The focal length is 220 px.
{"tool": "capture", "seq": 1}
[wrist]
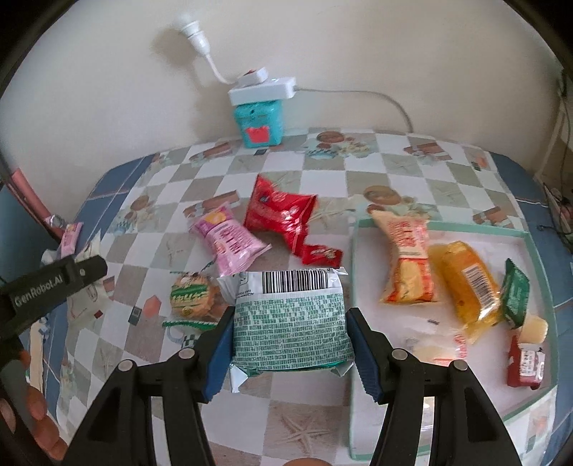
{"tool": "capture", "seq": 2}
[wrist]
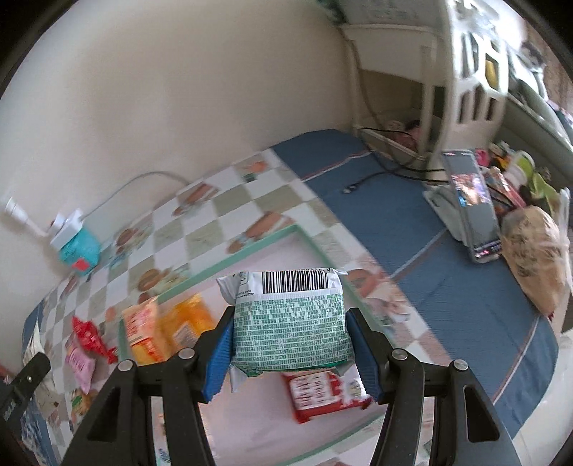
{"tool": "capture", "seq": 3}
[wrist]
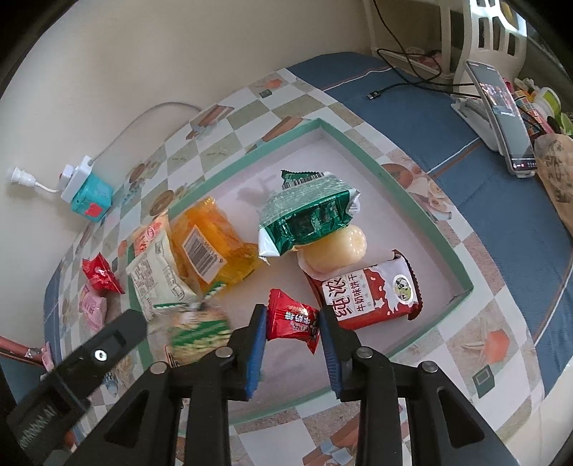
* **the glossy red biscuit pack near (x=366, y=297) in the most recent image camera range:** 14.2 centimeters
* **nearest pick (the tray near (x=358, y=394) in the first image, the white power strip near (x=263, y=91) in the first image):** the tray
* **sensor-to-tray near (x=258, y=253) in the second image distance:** 27.9 centimeters
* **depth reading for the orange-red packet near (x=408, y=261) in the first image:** 17.8 centimeters
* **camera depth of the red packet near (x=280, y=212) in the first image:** 21.9 centimeters
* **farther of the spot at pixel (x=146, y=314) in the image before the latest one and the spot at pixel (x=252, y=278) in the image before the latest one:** the spot at pixel (x=146, y=314) in the image before the latest one
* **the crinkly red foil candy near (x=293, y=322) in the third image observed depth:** 11.7 centimeters
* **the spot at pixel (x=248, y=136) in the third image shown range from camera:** 28.3 centimeters
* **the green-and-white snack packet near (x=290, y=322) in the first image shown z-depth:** 9.8 centimeters
